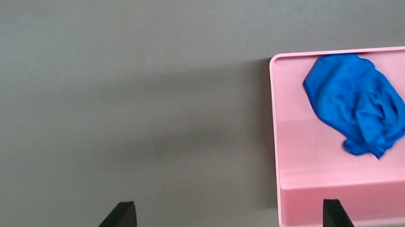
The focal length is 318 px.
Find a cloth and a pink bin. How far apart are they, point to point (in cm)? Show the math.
Cloth: at (358, 104), depth: about 46.2 cm
Pink bin: at (380, 202), depth: about 47.3 cm
Difference in the image plane: about 15.2 cm
Depth difference = 47.3 - 46.2 = 1.1 cm
Distance = sqrt(difference in the image plane^2 + depth difference^2) = sqrt(15.2^2 + 1.1^2) = 15.2 cm
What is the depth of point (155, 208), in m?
0.525
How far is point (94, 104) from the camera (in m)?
0.494
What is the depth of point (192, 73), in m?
0.487
